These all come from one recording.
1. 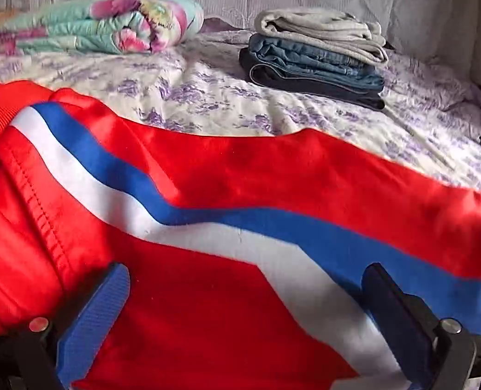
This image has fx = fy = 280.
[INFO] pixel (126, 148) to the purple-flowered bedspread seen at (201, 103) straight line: 0.170 meters.
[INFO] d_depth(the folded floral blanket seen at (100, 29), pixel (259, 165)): 0.229 meters.
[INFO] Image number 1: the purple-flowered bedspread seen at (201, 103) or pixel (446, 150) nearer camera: The purple-flowered bedspread seen at (201, 103).
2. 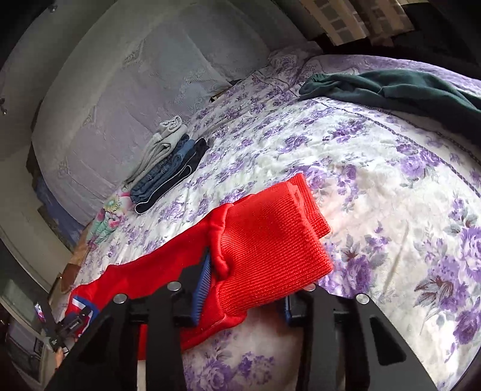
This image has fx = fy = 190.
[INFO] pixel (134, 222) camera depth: 0.520 meters.
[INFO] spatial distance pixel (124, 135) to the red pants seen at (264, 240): 1.060 meters.
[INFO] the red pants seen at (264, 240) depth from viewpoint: 0.091 meters.
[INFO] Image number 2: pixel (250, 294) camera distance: 0.078 meters.
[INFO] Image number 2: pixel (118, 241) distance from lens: 0.485 meters.
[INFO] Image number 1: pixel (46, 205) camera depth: 0.100 meters.
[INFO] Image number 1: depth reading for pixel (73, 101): 0.139 meters.
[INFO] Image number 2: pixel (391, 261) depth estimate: 0.065 meters.
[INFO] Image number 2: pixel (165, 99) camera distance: 0.721 meters.
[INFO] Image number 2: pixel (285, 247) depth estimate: 0.083 meters.
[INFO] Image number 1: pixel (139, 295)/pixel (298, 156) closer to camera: Pixel (139, 295).
